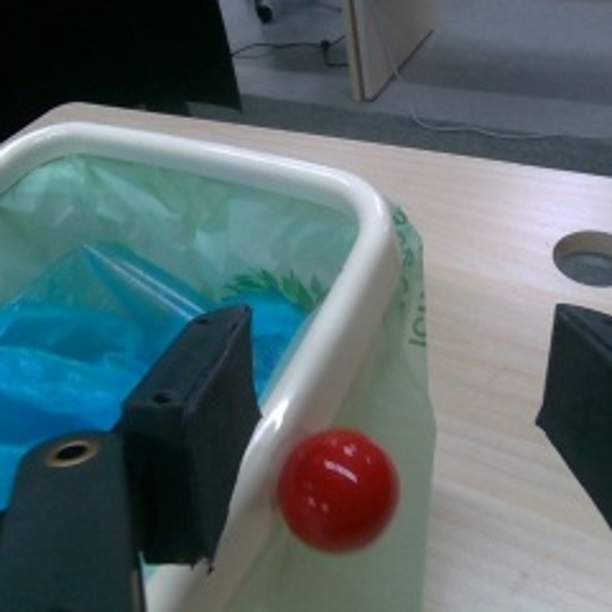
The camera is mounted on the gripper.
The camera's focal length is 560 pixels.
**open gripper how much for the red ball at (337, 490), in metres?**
about 0.024m

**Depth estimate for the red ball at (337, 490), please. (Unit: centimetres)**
about 10.9cm

